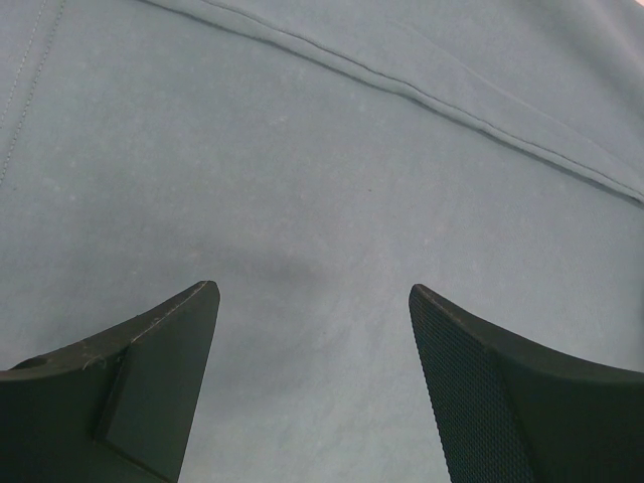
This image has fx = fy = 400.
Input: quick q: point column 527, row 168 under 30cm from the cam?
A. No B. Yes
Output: B
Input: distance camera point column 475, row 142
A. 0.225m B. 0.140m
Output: A
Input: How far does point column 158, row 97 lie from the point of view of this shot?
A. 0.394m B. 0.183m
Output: B
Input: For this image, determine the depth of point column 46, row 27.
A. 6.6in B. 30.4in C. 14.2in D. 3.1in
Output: A
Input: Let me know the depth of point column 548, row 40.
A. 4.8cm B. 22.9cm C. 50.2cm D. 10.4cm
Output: B
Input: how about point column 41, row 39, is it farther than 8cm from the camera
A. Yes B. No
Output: A
